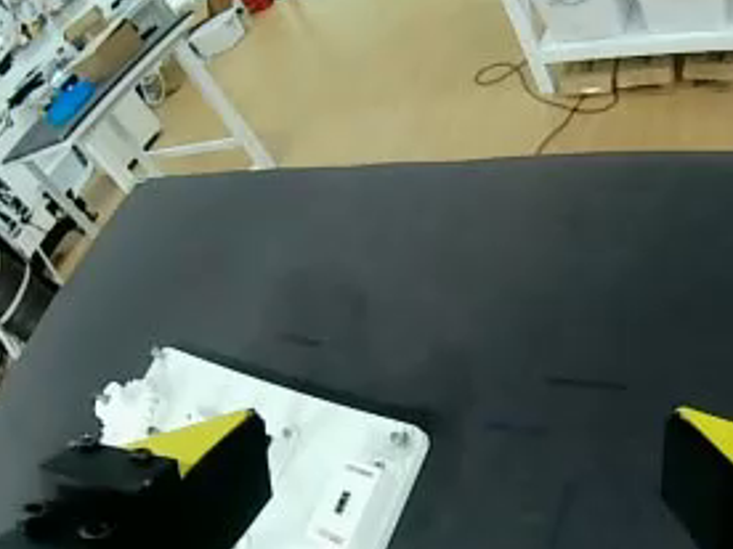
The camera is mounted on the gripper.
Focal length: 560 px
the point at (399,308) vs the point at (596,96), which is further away point at (596,96)
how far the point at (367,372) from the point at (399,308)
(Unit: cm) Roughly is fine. 5
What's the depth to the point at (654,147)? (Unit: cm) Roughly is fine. 124
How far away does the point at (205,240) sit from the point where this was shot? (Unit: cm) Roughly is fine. 60
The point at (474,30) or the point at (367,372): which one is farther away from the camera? point at (474,30)
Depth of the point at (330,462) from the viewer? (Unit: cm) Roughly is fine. 33
